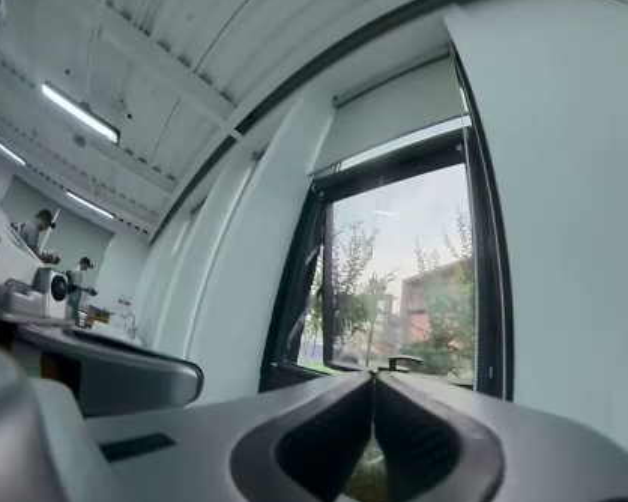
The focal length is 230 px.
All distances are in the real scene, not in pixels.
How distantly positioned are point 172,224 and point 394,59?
3849 mm

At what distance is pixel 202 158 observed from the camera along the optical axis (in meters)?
2.343

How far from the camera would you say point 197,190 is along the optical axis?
278.4 cm

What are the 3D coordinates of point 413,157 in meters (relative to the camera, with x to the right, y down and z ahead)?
(0.336, -0.340, 0.712)

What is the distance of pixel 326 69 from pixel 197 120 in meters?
1.495

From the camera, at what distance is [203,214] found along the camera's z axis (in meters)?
1.657

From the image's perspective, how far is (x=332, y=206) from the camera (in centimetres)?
111.8

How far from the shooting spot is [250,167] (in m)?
1.929

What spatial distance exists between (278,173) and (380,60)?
0.847 meters

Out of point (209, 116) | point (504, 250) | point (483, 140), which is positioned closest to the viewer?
point (504, 250)

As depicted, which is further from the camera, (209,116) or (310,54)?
(209,116)

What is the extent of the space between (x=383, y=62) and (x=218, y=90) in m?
1.455

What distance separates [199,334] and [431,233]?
840mm

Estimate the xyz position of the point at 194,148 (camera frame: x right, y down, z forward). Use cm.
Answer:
(-136.5, -112.2, 241.7)

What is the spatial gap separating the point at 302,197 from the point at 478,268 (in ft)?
2.649

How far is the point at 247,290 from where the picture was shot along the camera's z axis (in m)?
0.814

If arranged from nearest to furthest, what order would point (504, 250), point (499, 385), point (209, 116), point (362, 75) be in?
point (499, 385)
point (504, 250)
point (362, 75)
point (209, 116)

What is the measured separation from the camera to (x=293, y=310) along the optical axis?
35.34 inches

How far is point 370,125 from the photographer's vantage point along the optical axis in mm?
937

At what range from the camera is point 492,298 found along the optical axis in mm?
363

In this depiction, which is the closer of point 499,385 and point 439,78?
point 499,385

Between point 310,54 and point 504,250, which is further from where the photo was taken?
point 310,54

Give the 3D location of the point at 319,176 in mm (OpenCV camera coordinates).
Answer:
(16, -352, 1064)
